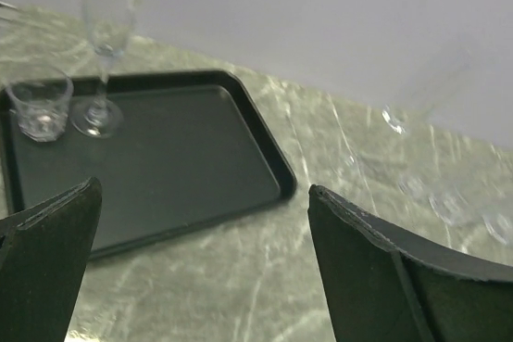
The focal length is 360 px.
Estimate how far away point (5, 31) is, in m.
0.51
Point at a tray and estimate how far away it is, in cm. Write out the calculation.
Position in the image: (193, 161)
Opposite edges: (3, 179), (277, 145)
Span in the image = √((277 - 3)² + (179 - 145)²) = 276 px
Real span ≈ 34.3 cm
Distance = focal length × real span / span in the image = 360 × 34.3 / 276 = 44.7 cm
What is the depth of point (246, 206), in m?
0.47
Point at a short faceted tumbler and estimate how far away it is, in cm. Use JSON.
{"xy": [39, 89], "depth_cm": 43.3}
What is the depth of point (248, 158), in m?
0.52
